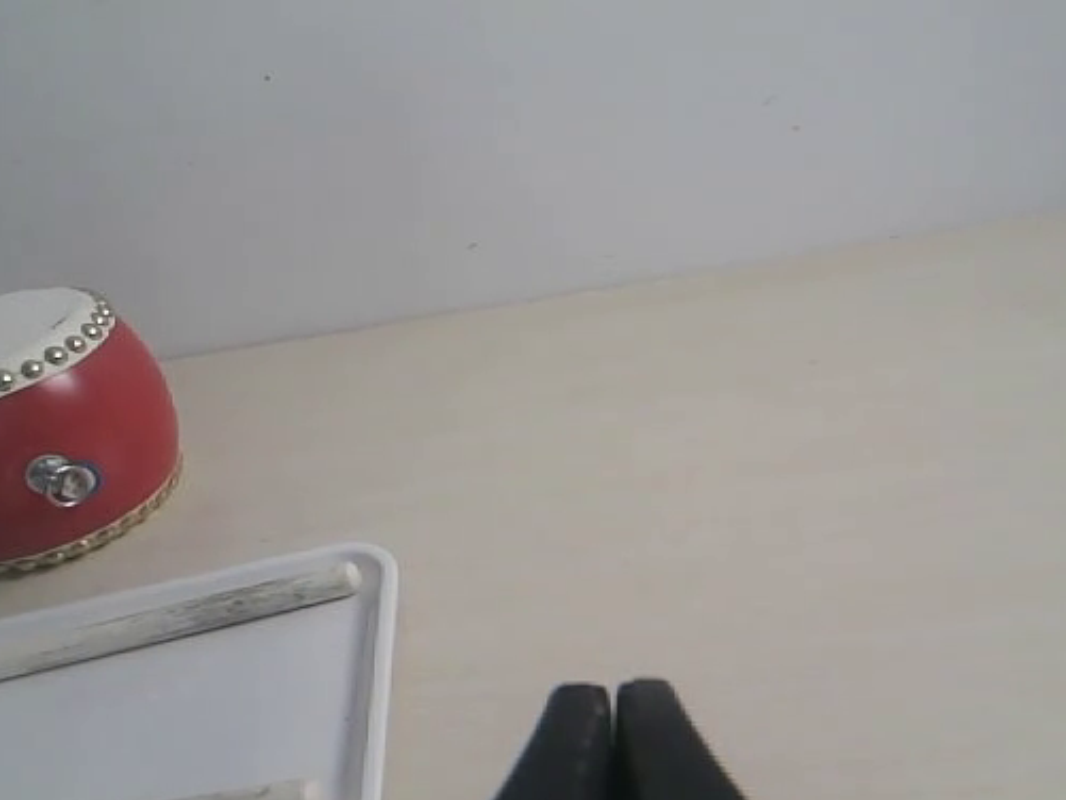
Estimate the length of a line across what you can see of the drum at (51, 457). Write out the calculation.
Actual size ~ 14.0 cm
Opposite edges: (51, 288), (51, 567)
Apparent size = 567 - 288 = 279 px
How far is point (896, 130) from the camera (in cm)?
60.8
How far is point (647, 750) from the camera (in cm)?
9.8
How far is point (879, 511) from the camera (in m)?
0.432
